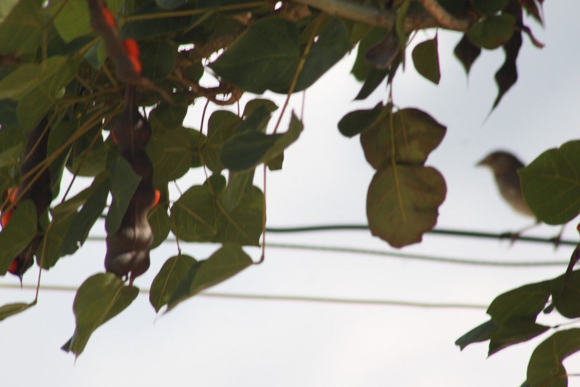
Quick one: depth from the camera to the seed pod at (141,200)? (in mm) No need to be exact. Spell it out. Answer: Nine hundred thirty-eight millimetres
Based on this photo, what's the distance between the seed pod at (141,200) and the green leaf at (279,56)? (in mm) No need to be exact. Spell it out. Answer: Two hundred three millimetres
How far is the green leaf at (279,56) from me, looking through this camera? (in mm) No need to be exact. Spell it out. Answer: Nine hundred twenty-eight millimetres
